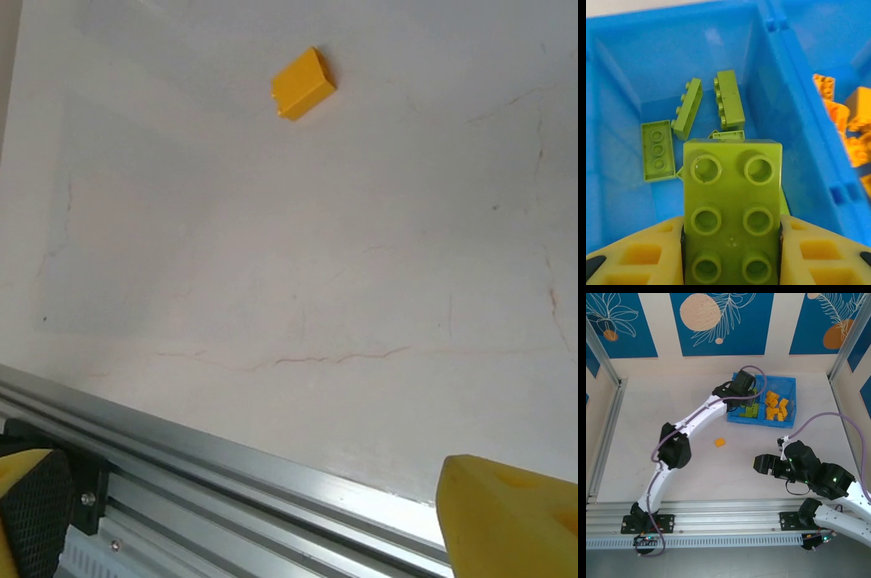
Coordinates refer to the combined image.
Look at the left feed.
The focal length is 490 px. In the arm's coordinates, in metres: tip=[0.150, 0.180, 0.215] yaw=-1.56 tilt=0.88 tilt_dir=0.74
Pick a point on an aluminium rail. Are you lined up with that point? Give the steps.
Aluminium rail: at (261, 470)
Where the gripper would land if it went straight down: (505, 413)
Gap right in the image ≈ -0.161 m
Gap up in the image ≈ -0.048 m
Image right, in the arm's axes = (cos(yaw), sin(yaw)) = (cos(-1.56), sin(-1.56)) = (0.011, -1.000)
Image up, in the arm's axes = (-sin(yaw), cos(yaw)) = (1.000, 0.011)
Move = gap right * image right + gap up * image up = -0.161 * (0.011, -1.000) + (-0.048) * (1.000, 0.011) = (-0.050, 0.160) m
Target = tip + move = (0.150, 0.180) + (-0.050, 0.160) = (0.100, 0.340) m
Distance to move = sqrt((-0.050)^2 + 0.160^2) = 0.168 m
Lined up (within 0.02 m)? 0.168 >= 0.02, so no
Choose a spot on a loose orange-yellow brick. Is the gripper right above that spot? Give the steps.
Loose orange-yellow brick: at (302, 83)
Where the gripper would land if it went straight down: (505, 413)
Gap right in the image ≈ -0.109 m
Gap up in the image ≈ 0.216 m
Image right, in the arm's axes = (cos(yaw), sin(yaw)) = (cos(-1.56), sin(-1.56)) = (0.011, -1.000)
Image up, in the arm's axes = (-sin(yaw), cos(yaw)) = (1.000, 0.011)
Move = gap right * image right + gap up * image up = -0.109 * (0.011, -1.000) + 0.216 * (1.000, 0.011) = (0.215, 0.111) m
Target = tip + move = (0.150, 0.180) + (0.215, 0.111) = (0.365, 0.291) m
Distance to move = sqrt(0.215^2 + 0.111^2) = 0.242 m
Lined up (within 0.02 m)? 0.242 >= 0.02, so no
